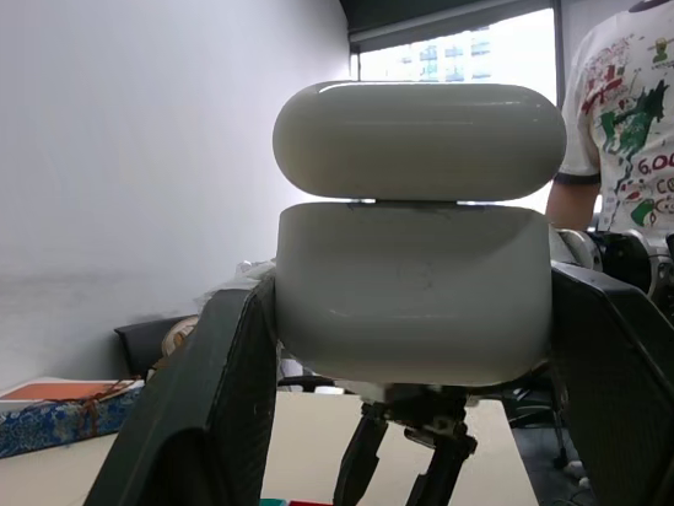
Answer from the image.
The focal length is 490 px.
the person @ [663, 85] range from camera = 0.631 meters
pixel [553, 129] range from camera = 0.080 meters
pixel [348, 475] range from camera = 0.266 meters
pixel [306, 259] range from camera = 0.092 meters
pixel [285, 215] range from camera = 0.096 meters
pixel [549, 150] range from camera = 0.080 meters
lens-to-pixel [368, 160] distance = 0.083 meters
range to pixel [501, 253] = 0.087 meters
